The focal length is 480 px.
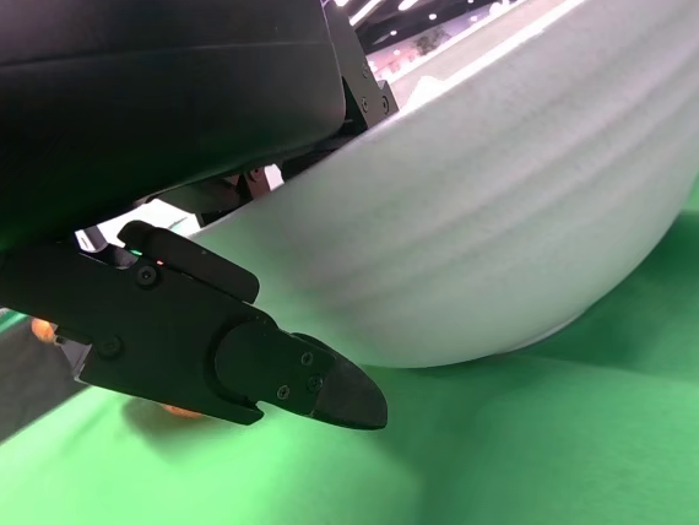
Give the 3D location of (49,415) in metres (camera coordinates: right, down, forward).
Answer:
(-0.287, 0.146, 0.457)

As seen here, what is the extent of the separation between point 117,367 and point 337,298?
58 mm

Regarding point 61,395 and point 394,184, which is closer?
point 394,184

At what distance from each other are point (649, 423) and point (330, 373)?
0.078 m

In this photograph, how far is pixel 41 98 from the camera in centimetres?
6.2

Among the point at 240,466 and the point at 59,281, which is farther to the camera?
the point at 240,466

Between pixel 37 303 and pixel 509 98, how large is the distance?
0.319 ft

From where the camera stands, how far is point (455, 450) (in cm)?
13.8

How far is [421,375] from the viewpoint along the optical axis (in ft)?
0.613

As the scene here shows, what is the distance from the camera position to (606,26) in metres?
0.097

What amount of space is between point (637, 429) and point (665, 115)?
0.247ft

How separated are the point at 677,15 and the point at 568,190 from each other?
0.043m

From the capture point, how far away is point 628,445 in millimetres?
110

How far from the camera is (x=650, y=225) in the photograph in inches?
5.12

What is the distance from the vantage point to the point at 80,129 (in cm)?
6.5

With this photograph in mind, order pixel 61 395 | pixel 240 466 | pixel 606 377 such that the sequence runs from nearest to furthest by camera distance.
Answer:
pixel 606 377, pixel 240 466, pixel 61 395

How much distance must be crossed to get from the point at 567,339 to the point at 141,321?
0.435 feet

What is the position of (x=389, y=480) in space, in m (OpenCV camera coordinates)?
(0.012, 0.065, 0.142)

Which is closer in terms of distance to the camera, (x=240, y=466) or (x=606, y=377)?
(x=606, y=377)

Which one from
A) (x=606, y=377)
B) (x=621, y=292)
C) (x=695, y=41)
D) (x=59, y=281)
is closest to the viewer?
(x=59, y=281)

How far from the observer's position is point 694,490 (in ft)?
0.304

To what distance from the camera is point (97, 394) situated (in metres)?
0.436

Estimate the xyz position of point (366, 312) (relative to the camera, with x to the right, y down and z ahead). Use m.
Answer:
(0.005, 0.014, 0.134)
